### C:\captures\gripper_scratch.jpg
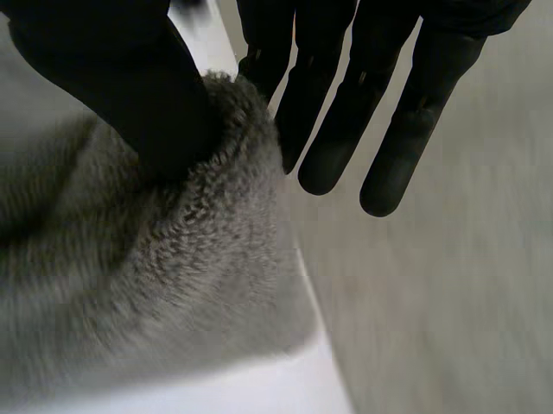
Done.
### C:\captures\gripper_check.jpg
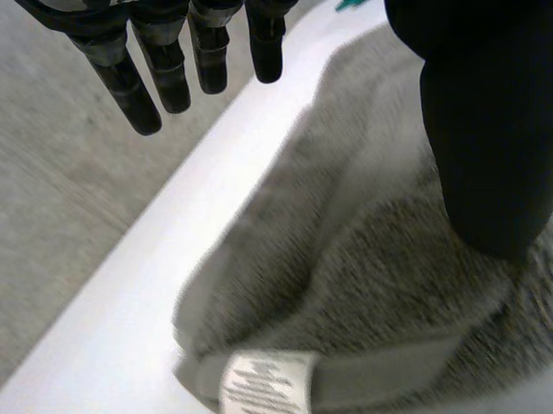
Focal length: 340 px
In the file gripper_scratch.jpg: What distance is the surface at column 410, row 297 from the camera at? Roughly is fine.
57 cm
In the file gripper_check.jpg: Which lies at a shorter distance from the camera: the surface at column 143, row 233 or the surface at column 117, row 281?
the surface at column 117, row 281
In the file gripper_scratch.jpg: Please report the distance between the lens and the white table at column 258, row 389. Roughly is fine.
32 cm
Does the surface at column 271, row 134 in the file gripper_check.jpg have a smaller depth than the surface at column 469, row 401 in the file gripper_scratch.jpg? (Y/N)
Y
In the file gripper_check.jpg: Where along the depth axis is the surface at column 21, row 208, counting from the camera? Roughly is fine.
46 cm
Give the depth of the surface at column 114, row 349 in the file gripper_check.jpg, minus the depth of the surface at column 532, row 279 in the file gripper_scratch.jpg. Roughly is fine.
-21 cm
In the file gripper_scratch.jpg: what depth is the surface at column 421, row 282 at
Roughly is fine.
56 cm
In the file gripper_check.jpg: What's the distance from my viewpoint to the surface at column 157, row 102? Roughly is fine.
59 cm
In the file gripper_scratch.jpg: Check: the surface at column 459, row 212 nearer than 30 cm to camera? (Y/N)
N
